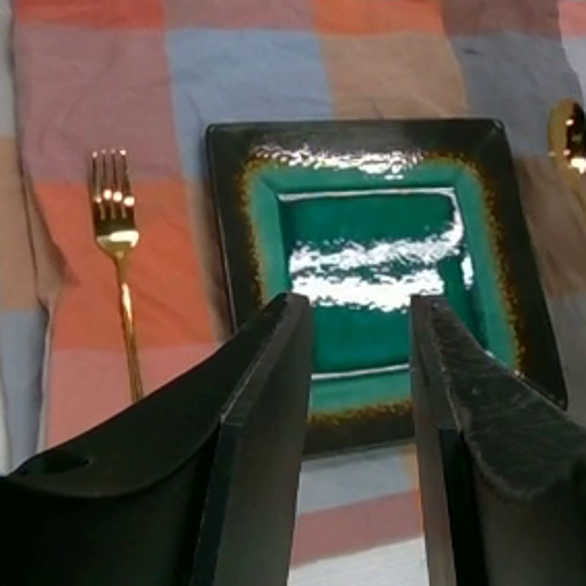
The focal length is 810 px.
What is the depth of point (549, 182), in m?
0.582
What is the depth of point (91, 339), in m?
0.437
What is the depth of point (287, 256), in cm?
49.6
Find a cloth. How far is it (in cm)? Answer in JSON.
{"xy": [89, 62], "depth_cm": 49.0}
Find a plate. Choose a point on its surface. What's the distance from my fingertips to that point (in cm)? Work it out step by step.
Where the fingertips would meet: at (355, 308), depth ≈ 14.9 cm
Plate: at (355, 217), depth ≈ 52.0 cm
Ahead = object depth − fingertip depth = 52.0 − 14.9 = 37.1 cm
Right of the fingertips ≈ -1.5 cm
Down from the fingertips ≈ -1.8 cm
Distance = √(ahead² + right² + down²) = √(37.1² + (-1.5)² + (-1.8)²) = 37.2 cm
